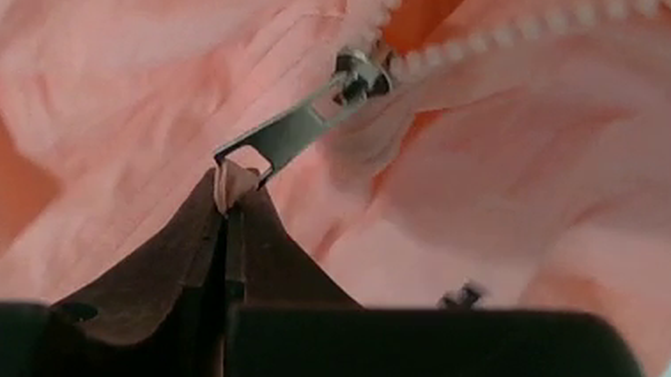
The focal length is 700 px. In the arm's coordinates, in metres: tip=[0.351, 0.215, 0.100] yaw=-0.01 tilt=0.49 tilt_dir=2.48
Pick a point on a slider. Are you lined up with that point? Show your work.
Slider: pixel (360, 78)
Going straight down, the gripper lands at: (335, 38)
Error right in the image ≈ 0.019 m
Error up in the image ≈ 0.014 m (measured parallel to the ground, though from here the point appears below the landing spot)
Image right, in the arm's axes = (cos(yaw), sin(yaw)) = (cos(-0.01), sin(-0.01)) = (1.000, -0.010)
Image up, in the arm's axes = (-sin(yaw), cos(yaw)) = (0.010, 1.000)
Move = error right * image right + error up * image up = 0.019 * (1.000, -0.010) + 0.014 * (0.010, 1.000) = (0.019, 0.014) m
Goal = tip + move = (0.351, 0.215) + (0.019, 0.014) = (0.370, 0.229) m
Length of the move = sqrt(0.019^2 + 0.014^2) = 0.024 m
Lined up (within 0.02 m)? 0.024 >= 0.02, so no
